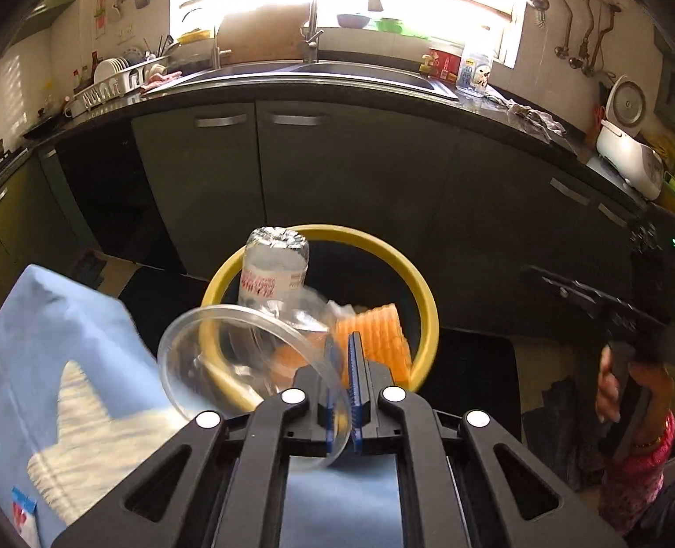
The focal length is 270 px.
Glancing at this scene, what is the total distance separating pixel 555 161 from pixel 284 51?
89.1 centimetres

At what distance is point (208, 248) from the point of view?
0.82 m

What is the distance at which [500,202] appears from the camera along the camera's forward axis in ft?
1.64

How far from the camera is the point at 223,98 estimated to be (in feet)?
1.42

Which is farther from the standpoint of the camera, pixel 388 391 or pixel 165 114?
pixel 165 114

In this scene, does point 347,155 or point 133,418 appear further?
point 347,155

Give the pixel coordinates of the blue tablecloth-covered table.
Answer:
[55, 340]

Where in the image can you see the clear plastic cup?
[235,357]

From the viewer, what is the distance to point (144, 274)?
1.02 m

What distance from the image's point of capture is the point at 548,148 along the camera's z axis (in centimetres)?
37.3

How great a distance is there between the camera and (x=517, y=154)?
1.340 feet

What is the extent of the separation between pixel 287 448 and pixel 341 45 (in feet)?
3.53

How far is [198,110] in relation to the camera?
45.8 centimetres

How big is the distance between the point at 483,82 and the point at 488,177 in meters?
0.35

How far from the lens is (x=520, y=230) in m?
0.54

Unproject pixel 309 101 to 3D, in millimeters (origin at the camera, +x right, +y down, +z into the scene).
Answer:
(-53, -321, 430)

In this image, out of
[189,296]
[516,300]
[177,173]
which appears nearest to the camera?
[177,173]

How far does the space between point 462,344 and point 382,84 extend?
0.87 metres

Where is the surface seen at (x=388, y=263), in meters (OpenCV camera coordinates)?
(0.058, -0.013, 0.308)

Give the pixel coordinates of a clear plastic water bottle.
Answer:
(275, 270)
